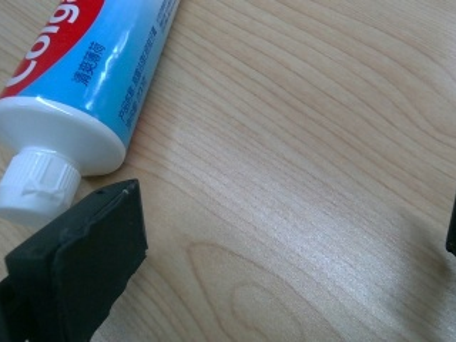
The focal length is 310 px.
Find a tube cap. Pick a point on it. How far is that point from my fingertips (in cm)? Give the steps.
Where the fingertips would meet: pixel (291, 188), depth ≈ 11.2 cm
Tube cap: pixel (37, 185), depth ≈ 8.1 cm
Ahead = object depth - fingertip depth = 8.1 - 11.2 = -3.1 cm
Right of the fingertips ≈ -6.9 cm
Down from the fingertips ≈ -0.2 cm
Straight-line distance = √(ahead² + right² + down²) = √((-3.1)² + (-6.9)² + (-0.2)²) = 7.6 cm
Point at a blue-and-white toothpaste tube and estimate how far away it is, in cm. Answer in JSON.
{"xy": [63, 114], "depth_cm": 8.5}
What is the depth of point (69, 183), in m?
0.089
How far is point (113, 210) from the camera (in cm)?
6.8
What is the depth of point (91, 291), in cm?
6.1
